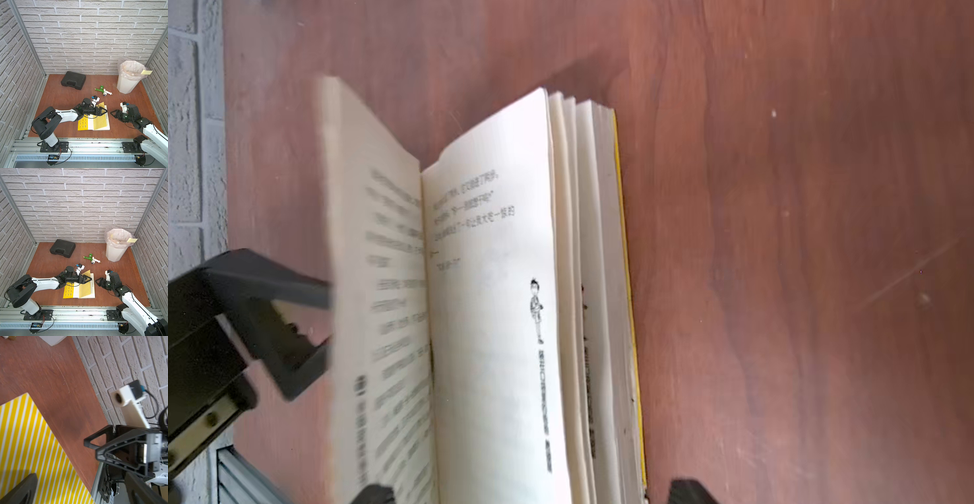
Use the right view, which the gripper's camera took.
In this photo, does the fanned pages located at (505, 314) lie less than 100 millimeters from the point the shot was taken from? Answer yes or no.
No.
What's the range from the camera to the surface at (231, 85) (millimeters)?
Approx. 582 millimeters.
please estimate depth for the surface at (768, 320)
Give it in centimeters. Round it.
Approx. 15 centimeters.
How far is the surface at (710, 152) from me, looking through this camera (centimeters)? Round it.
Approx. 16 centimeters.
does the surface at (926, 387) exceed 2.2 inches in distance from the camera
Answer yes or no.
Yes.
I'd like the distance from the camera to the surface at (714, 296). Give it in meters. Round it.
Approx. 0.16 meters.
